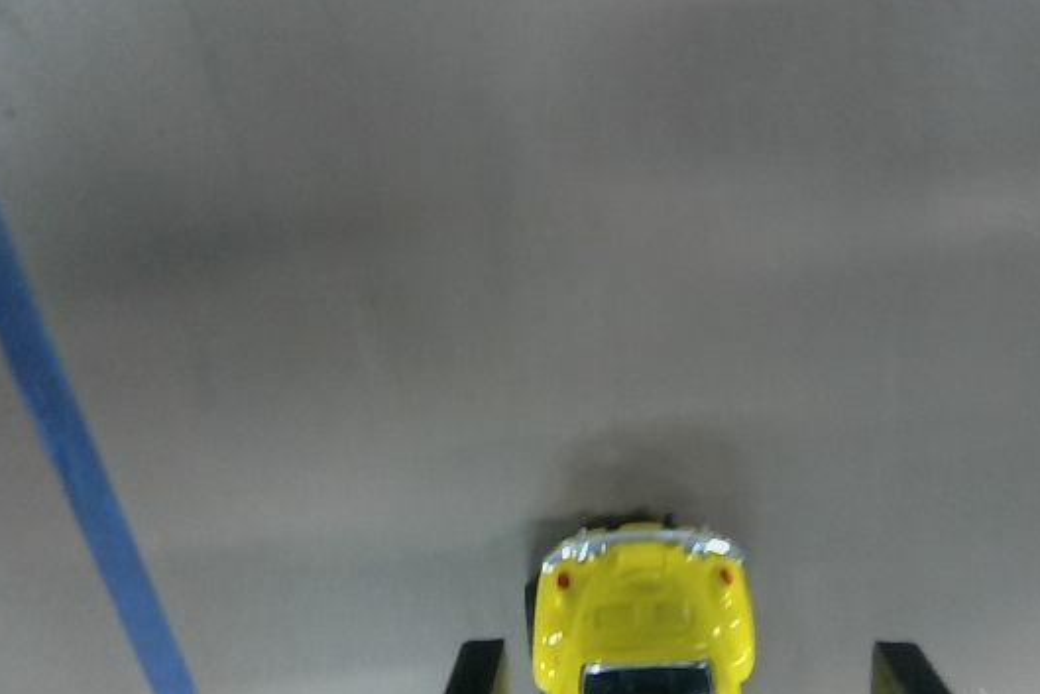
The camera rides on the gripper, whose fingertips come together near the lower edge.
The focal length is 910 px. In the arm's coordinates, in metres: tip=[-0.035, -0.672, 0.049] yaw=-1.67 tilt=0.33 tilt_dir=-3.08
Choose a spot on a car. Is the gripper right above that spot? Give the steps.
Car: pixel (637, 604)
Going straight down, the gripper lands at: (671, 608)
Offset right in the picture: about -0.007 m
Offset up in the picture: about -0.001 m
Picture right, in the arm's axes = (cos(yaw), sin(yaw)) = (cos(-1.67), sin(-1.67)) = (-0.099, -0.995)
Picture up, in the arm's axes = (-sin(yaw), cos(yaw)) = (0.995, -0.099)
Move = offset right * picture right + offset up * picture up = -0.007 * (-0.099, -0.995) + (-0.001) * (0.995, -0.099) = (0.000, 0.007) m
New position = tip + move = (-0.035, -0.672) + (0.000, 0.007) = (-0.035, -0.665) m
Distance to move = sqrt(0.000^2 + 0.007^2) = 0.007 m
Lined up (within 0.02 m)? 0.007 < 0.02, so yes
